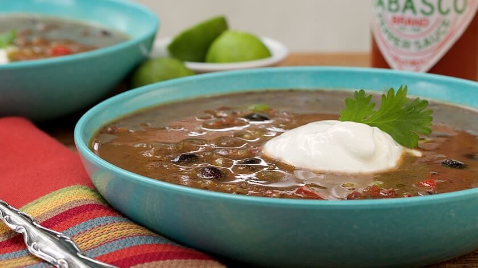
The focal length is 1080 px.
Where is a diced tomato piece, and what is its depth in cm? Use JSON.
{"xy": [308, 193], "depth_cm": 49.6}
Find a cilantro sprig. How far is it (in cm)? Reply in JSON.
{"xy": [391, 115], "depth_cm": 57.1}
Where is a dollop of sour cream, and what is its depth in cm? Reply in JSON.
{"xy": [337, 147], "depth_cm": 53.5}
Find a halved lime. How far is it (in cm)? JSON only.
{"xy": [237, 48], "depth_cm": 79.7}
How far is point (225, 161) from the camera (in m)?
0.543
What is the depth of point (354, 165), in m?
0.529
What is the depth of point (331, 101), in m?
0.655
